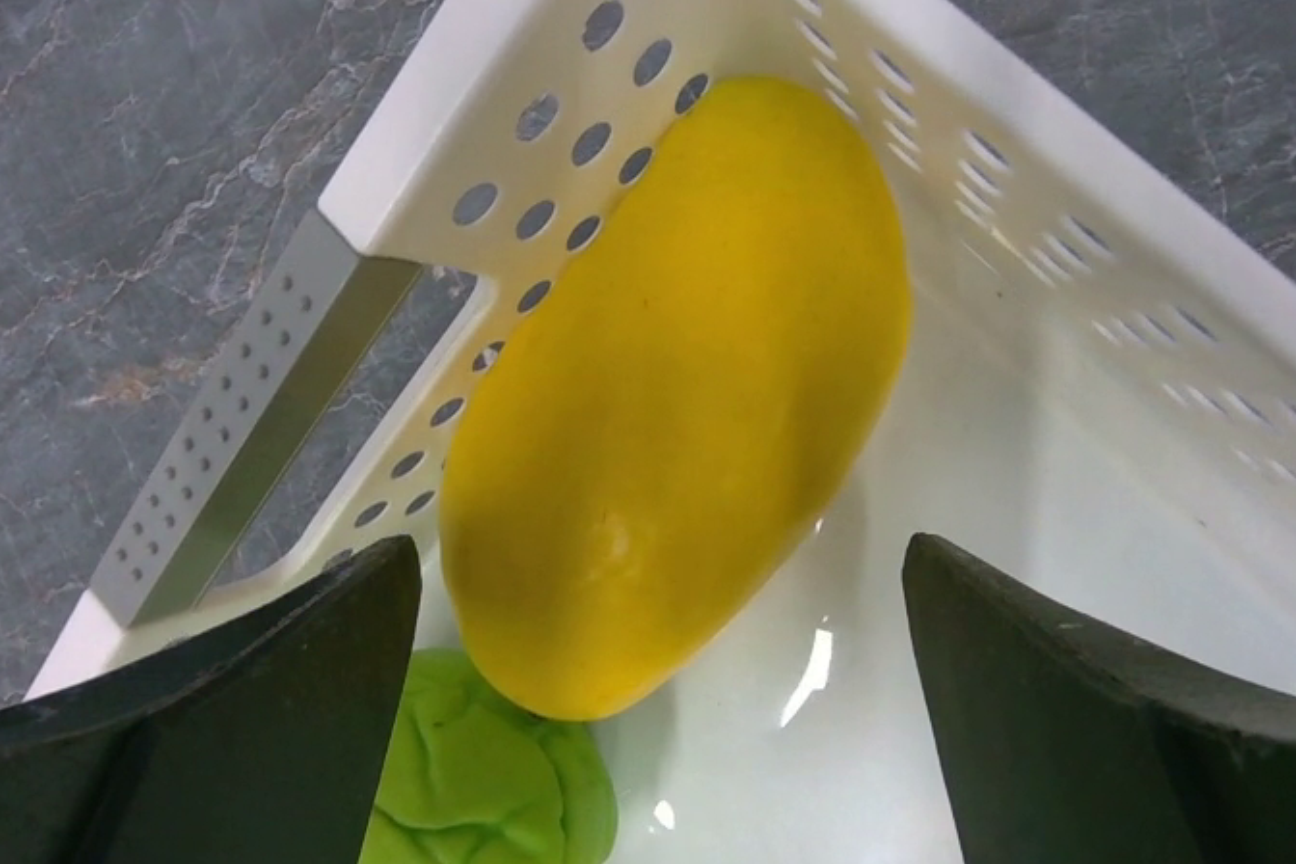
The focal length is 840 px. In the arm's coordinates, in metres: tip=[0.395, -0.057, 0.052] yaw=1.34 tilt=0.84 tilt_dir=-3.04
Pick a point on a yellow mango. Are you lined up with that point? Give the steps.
Yellow mango: pixel (674, 407)
Spot straight below the gripper: (662, 557)
Gap right in the image ≈ 0.008 m
Gap up in the image ≈ 0.028 m
Image right, in the arm's axes = (cos(yaw), sin(yaw)) = (cos(1.34), sin(1.34)) = (0.229, 0.973)
Image up, in the arm's axes = (-sin(yaw), cos(yaw)) = (-0.973, 0.229)
Move = gap right · image right + gap up · image up = 0.008 · (0.229, 0.973) + 0.028 · (-0.973, 0.229) = (-0.025, 0.014) m
Goal = tip + move = (0.395, -0.057) + (-0.025, 0.014) = (0.370, -0.043) m
Length of the move = √((-0.025)² + 0.014²) = 0.029 m
Lined up (within 0.02 m)? 0.029 ≥ 0.02, so no
